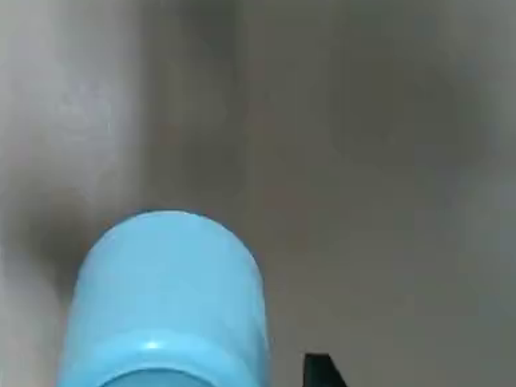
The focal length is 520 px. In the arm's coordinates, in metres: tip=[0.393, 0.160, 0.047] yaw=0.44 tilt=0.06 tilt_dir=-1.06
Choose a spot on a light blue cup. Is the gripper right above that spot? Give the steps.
Light blue cup: at (163, 368)
Going straight down, the gripper lands at: (154, 363)
Error right in the image ≈ 0.004 m
Error up in the image ≈ 0.016 m
Image right, in the arm's axes = (cos(yaw), sin(yaw)) = (cos(0.44), sin(0.44)) = (0.905, 0.426)
Image up, in the arm's axes = (-sin(yaw), cos(yaw)) = (-0.426, 0.905)
Move = error right × image right + error up × image up = 0.004 × (0.905, 0.426) + 0.016 × (-0.426, 0.905) = (-0.003, 0.016) m
New position = tip + move = (0.393, 0.160) + (-0.003, 0.016) = (0.390, 0.176) m
Length of the move = √((-0.003)² + 0.016²) = 0.016 m
Lined up (within 0.02 m)? 0.016 < 0.02, so yes
